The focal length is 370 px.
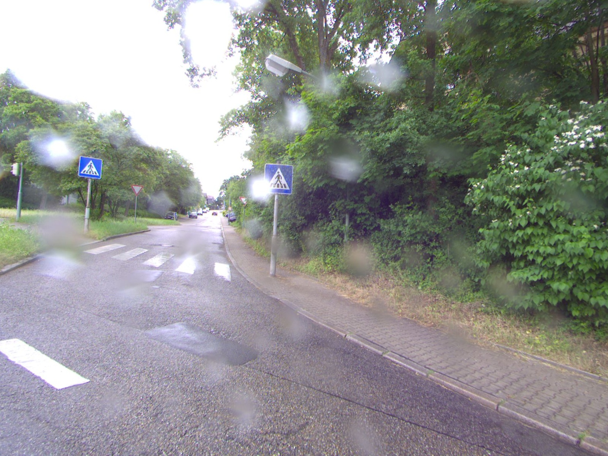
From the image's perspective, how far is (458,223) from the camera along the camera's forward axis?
819 cm

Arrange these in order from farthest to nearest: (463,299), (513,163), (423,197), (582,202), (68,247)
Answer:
(68,247), (423,197), (463,299), (513,163), (582,202)

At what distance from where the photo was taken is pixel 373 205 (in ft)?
34.8

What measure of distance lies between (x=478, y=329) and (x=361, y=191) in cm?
546

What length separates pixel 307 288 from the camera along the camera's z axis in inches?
368

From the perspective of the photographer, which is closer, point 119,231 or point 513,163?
point 513,163

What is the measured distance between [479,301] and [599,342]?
81.2 inches

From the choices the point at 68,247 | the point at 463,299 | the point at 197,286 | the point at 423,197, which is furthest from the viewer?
the point at 68,247

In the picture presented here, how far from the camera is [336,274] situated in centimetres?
1060

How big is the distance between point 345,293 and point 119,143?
57.1 ft

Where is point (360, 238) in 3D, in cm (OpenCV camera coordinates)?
(172, 31, 1129)

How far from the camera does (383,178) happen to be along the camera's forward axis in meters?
8.77

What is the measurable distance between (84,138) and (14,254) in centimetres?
1099

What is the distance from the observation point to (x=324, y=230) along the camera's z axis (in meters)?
12.0

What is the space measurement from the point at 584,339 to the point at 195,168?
2932 inches

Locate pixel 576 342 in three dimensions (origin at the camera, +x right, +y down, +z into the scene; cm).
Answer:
(410, 165, 545)

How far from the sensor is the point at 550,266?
5.53 metres

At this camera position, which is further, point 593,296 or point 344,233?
point 344,233

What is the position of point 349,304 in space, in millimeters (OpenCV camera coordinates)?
(970, 1564, 7894)

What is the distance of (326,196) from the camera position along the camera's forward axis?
1249 cm

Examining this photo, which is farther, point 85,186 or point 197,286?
point 85,186

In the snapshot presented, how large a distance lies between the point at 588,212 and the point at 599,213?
0.13 meters

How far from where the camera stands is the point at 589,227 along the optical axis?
5.22 metres
